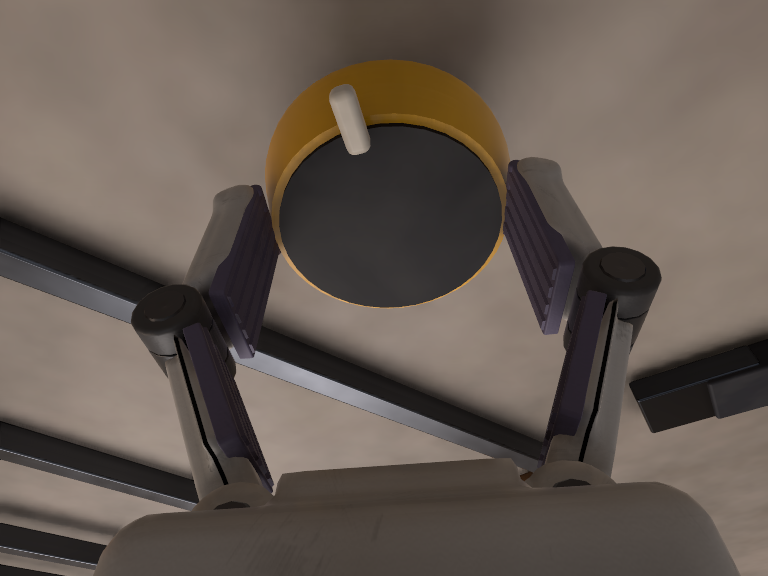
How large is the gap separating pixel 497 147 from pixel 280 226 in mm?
66

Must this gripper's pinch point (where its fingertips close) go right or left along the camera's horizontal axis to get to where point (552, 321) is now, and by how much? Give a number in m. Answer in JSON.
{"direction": "right", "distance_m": 0.039}

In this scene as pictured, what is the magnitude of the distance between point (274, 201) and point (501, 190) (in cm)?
6.5

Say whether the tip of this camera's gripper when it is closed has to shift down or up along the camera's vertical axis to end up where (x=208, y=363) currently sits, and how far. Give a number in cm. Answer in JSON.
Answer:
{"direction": "down", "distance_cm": 3.2}

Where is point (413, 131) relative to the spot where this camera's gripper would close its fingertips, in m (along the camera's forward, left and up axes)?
(-0.015, -0.006, 0.022)

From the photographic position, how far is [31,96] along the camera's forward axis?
17.5cm

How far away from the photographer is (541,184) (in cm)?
12.1

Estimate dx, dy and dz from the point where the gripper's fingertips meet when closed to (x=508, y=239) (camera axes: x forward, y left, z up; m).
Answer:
(0.004, -0.035, -0.003)

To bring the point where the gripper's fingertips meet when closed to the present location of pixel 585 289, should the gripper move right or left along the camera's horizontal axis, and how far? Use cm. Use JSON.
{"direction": "right", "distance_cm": 4.0}

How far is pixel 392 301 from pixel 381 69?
0.236 ft

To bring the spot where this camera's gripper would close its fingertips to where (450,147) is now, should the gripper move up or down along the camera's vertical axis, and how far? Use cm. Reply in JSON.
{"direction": "up", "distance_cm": 1.9}

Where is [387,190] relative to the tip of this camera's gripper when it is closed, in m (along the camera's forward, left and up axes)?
(-0.003, 0.000, 0.009)

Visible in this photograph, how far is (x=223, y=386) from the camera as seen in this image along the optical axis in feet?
0.289

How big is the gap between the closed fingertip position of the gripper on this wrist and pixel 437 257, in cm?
2.3

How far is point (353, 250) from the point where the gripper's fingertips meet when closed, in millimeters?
17

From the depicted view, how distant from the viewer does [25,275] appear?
211mm

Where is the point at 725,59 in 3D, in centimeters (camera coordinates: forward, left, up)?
(17.3, -12.4, 8.3)

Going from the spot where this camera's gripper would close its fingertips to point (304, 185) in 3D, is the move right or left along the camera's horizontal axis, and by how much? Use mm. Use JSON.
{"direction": "left", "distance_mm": 23}

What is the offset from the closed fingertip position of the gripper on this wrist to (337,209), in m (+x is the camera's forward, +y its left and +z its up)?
(0.001, 0.014, 0.005)

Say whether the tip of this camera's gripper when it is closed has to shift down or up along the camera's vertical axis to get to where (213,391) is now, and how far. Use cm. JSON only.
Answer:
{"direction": "down", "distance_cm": 3.6}
